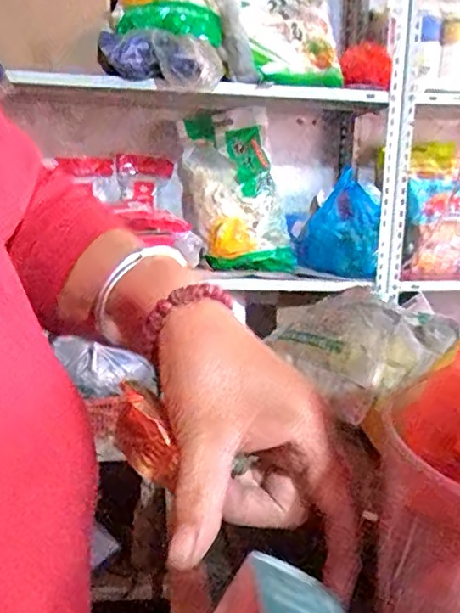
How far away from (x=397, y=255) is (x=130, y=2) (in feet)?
2.726

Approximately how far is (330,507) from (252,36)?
3.852 feet

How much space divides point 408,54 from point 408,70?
0.039m

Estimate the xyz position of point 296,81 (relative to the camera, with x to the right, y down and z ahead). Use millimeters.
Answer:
(143, -487, 1245)

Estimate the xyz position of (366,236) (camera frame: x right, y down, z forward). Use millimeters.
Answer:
(337, -174, 1440)

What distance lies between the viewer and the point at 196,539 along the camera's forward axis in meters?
0.235

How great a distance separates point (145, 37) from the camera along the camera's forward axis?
112.8 centimetres

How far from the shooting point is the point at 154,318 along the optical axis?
0.948 ft

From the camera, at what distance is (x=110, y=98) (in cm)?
153.9

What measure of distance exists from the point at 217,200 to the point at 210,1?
1.550 feet

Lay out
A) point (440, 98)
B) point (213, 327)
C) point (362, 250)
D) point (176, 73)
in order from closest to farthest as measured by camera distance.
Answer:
1. point (213, 327)
2. point (176, 73)
3. point (440, 98)
4. point (362, 250)

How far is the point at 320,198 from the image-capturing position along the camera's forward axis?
5.503ft

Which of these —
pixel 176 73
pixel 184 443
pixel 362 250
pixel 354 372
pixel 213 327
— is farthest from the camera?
pixel 362 250

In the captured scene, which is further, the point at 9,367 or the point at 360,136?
the point at 360,136

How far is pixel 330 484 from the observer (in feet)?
0.856

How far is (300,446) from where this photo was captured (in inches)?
10.17

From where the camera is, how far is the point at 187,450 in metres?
0.257

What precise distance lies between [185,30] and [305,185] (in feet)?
2.099

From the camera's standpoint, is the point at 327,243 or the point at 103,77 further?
the point at 327,243

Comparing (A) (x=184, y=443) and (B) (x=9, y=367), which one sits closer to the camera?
(B) (x=9, y=367)

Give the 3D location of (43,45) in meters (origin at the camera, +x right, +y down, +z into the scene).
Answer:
(-0.390, -0.546, 1.178)

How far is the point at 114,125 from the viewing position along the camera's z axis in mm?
1567

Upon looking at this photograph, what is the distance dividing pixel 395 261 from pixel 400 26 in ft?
1.786
